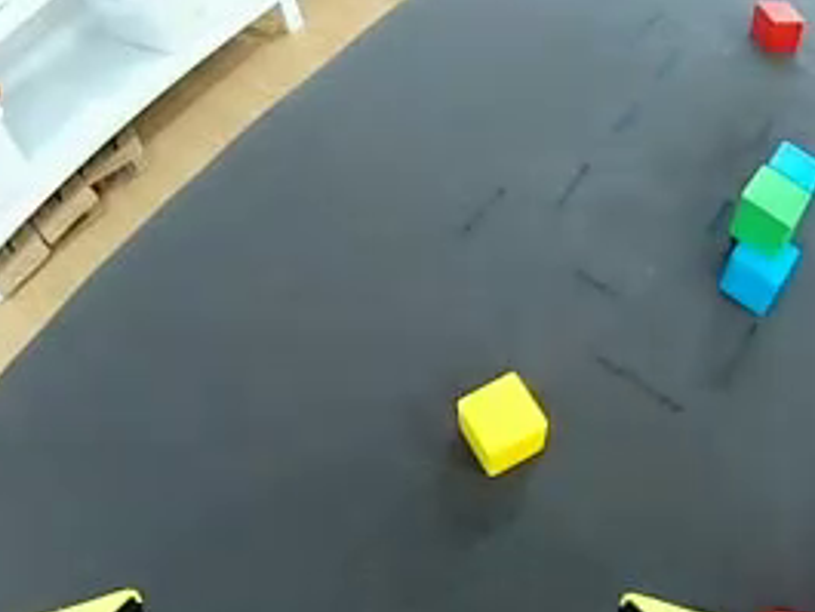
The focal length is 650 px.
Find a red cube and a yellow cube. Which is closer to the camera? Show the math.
Red cube: pixel (773, 23), depth ≈ 36.1 cm
Yellow cube: pixel (502, 416), depth ≈ 27.7 cm
Depths: 27.7 < 36.1
Closer to the camera: yellow cube
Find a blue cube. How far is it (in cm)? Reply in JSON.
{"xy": [755, 275], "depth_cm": 28.5}
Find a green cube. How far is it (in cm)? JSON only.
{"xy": [767, 216], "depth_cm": 26.4}
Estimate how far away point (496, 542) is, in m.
0.28
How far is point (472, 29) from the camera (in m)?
0.44
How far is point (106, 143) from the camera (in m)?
1.54
